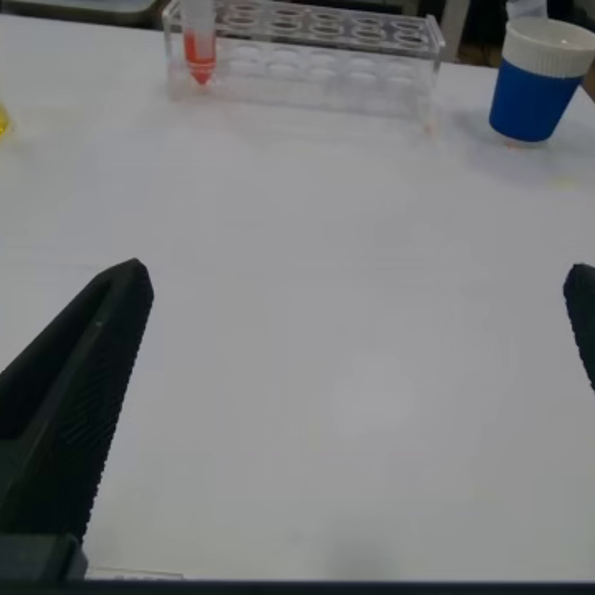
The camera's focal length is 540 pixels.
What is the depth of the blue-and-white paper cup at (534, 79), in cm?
44.2
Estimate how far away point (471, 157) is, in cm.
46.6
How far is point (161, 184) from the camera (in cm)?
39.7
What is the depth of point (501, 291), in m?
0.345
